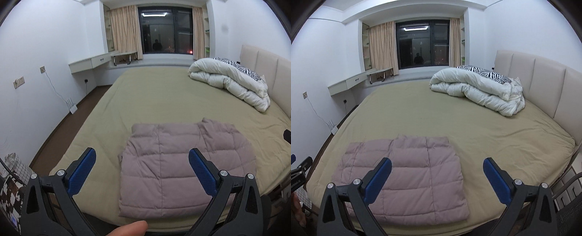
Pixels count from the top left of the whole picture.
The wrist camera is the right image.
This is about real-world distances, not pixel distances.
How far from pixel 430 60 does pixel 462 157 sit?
11.937 ft

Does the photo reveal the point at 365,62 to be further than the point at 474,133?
Yes

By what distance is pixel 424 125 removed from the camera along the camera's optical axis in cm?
67.1

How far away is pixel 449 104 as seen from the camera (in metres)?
0.916

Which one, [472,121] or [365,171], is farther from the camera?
[472,121]

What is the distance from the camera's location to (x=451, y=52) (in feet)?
9.887

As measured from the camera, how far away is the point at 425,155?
39.7cm

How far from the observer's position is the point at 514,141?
50.2 cm

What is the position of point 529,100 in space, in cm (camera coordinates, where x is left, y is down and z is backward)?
(-113.3, -30.5, -97.7)

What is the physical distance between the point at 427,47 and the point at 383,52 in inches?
55.83

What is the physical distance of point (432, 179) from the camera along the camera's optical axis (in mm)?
331

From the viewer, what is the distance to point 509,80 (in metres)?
0.850

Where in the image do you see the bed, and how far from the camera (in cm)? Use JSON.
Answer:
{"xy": [482, 131], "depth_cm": 60.2}

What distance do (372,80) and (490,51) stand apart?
3092mm

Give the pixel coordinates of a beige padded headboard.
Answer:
(536, 85)

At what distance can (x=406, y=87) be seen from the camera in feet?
4.747

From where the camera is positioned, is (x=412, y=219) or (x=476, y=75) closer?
(x=412, y=219)

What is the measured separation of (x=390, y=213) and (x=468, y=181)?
0.946ft

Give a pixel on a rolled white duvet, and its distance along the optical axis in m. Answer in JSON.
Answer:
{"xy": [480, 92], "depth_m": 0.851}

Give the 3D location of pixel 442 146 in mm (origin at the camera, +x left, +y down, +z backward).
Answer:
(-24, 85, -446)
